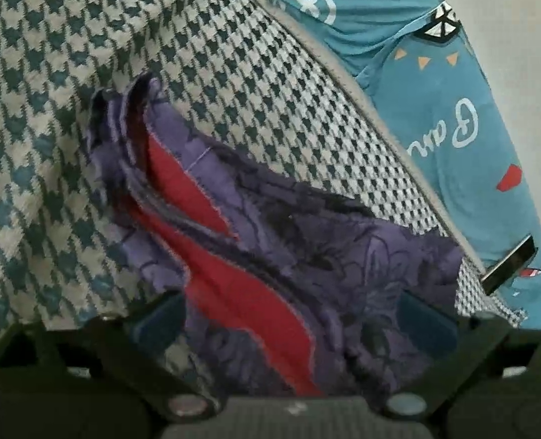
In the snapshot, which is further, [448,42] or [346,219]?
[448,42]

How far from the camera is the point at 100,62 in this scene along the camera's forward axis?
20.5 centimetres

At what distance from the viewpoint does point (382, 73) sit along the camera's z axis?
0.465m

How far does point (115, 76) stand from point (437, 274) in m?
0.388

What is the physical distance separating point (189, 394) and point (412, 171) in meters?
0.545

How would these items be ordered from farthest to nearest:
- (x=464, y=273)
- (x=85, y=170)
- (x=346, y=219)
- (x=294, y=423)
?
(x=464, y=273), (x=346, y=219), (x=85, y=170), (x=294, y=423)

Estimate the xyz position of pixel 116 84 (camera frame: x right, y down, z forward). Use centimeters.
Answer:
(-10.3, -8.8, 21.8)

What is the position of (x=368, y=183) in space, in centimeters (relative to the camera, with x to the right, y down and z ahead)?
(11.8, -4.3, 43.2)

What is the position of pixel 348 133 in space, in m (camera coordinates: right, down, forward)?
(0.094, -0.103, 0.429)

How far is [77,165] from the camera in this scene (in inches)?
7.39

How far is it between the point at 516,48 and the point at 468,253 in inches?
15.60

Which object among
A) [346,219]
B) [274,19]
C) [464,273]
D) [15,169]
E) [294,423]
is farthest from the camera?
[464,273]

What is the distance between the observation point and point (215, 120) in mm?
282

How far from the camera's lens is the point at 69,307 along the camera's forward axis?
0.166 meters

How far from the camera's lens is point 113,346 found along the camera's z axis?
77 mm

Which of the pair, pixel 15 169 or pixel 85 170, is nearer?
pixel 15 169

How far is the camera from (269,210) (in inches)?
10.34

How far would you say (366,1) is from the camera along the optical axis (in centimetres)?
40.2

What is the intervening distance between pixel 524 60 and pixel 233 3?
0.490 m

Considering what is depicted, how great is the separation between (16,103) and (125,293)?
0.411 feet

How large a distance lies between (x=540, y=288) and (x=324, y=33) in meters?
0.803

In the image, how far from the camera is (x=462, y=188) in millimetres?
574

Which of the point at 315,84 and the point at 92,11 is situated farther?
the point at 315,84
